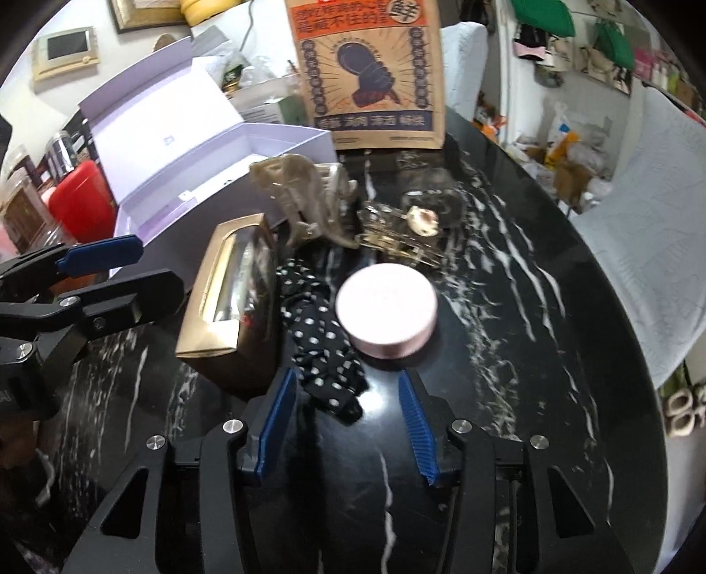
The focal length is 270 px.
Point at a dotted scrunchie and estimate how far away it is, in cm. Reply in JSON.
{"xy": [324, 349], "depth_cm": 12.0}
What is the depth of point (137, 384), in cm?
15.5
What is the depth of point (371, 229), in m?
0.167
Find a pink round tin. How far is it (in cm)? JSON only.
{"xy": [386, 315], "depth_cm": 12.8}
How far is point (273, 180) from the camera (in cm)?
12.1
